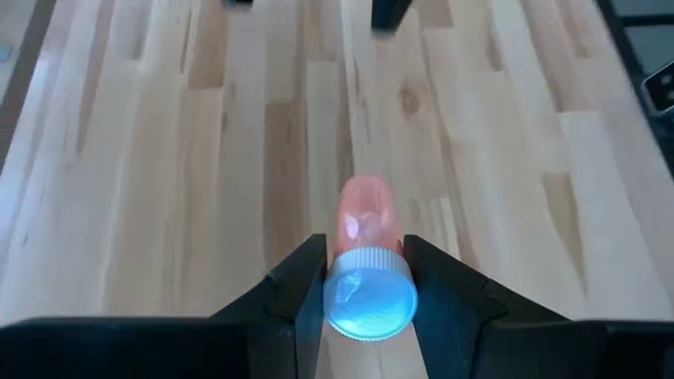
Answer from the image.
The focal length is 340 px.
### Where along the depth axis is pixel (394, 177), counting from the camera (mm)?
approximately 333 mm

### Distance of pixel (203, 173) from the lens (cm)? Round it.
approximately 33 cm

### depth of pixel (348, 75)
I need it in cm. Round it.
approximately 37 cm

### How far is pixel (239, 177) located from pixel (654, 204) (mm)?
approximately 405 mm

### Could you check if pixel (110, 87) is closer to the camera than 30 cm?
no

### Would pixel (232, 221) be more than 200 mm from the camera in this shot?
yes

